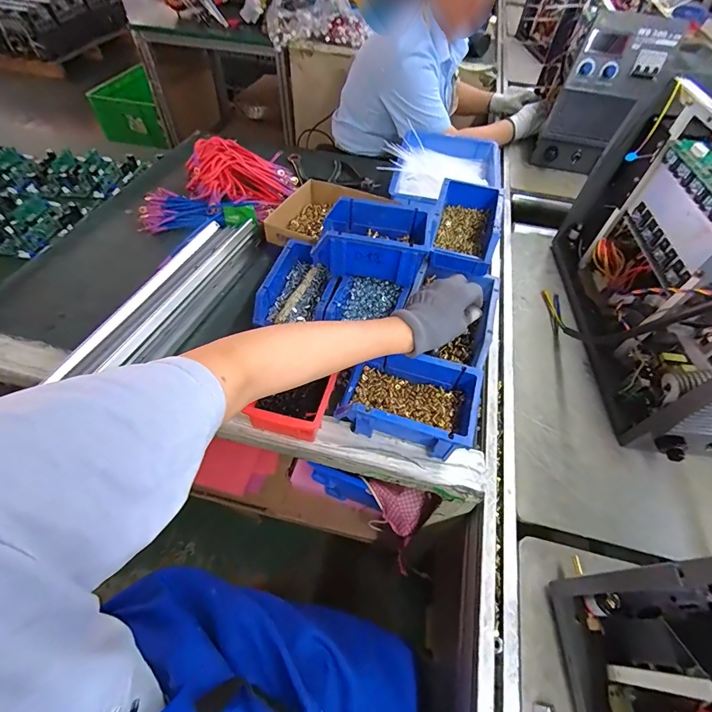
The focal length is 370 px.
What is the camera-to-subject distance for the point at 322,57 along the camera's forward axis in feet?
4.609

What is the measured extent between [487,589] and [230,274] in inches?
22.29

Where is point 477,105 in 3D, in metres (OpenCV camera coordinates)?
(0.383, -0.786, 1.165)

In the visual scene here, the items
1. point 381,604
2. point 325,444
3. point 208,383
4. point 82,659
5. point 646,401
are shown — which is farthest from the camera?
point 381,604

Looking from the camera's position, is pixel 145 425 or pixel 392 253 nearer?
pixel 145 425

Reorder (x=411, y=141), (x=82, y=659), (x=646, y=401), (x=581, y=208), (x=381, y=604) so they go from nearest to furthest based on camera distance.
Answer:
1. (x=82, y=659)
2. (x=646, y=401)
3. (x=581, y=208)
4. (x=411, y=141)
5. (x=381, y=604)

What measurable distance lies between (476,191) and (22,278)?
750 mm

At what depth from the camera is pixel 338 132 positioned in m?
1.158

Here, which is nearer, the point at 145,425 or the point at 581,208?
the point at 145,425

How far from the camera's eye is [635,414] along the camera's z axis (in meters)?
0.515

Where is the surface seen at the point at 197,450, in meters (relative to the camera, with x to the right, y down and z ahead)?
(-0.115, 0.069, 0.269)

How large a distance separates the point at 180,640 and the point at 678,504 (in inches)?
23.21

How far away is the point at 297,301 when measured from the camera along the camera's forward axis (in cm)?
54.6

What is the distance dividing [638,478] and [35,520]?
60.4cm

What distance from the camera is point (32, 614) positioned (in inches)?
5.99

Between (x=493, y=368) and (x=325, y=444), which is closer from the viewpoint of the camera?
(x=325, y=444)

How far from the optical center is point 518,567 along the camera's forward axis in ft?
1.374

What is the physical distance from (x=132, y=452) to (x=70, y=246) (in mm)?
624

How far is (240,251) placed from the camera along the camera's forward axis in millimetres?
646

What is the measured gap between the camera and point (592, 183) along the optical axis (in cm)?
66.4

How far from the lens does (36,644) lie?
0.153 m

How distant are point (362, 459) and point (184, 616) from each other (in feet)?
0.828

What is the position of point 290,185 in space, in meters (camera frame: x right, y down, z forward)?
(-0.143, -0.372, 0.808)
